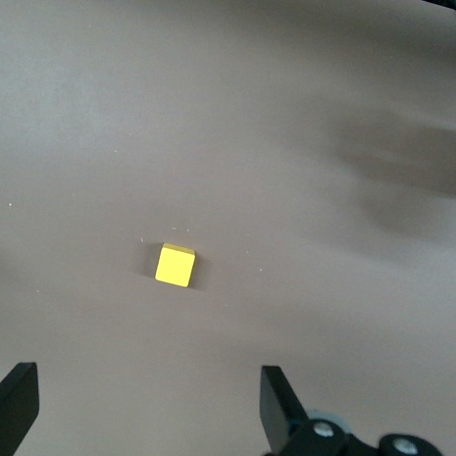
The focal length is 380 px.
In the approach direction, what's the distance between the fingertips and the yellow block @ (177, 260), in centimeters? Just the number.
39.0
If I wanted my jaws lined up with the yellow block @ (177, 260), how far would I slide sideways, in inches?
0.5 right
